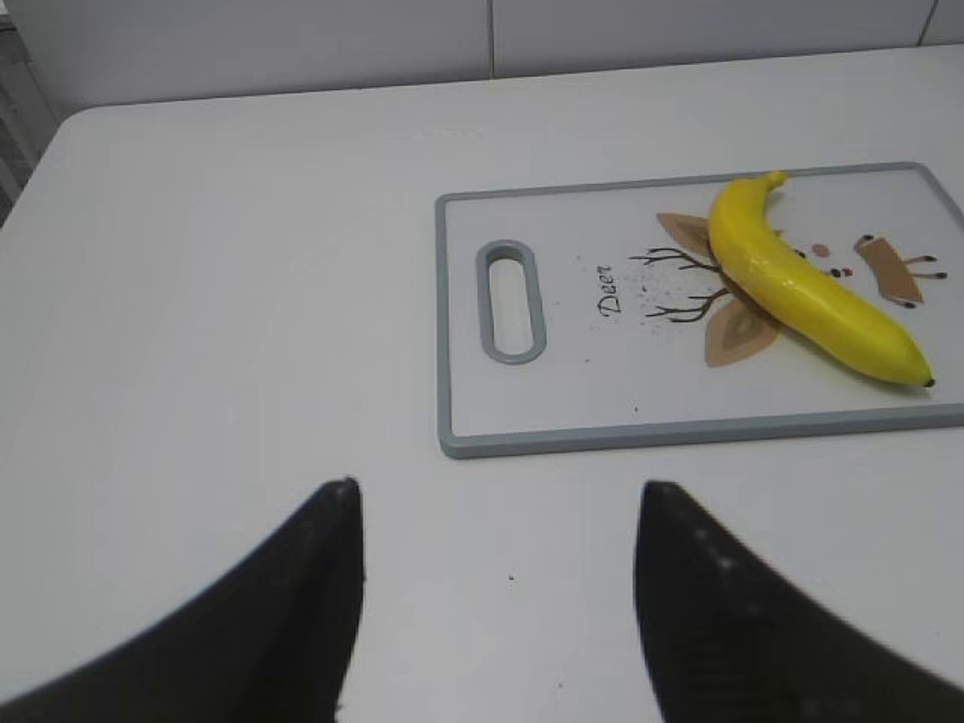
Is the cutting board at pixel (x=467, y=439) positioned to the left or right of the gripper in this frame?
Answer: Should be left.
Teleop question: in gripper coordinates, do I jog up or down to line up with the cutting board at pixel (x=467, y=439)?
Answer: Move the gripper down.
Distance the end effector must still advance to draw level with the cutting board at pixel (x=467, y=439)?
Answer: 0.26 m in the pointing direction.
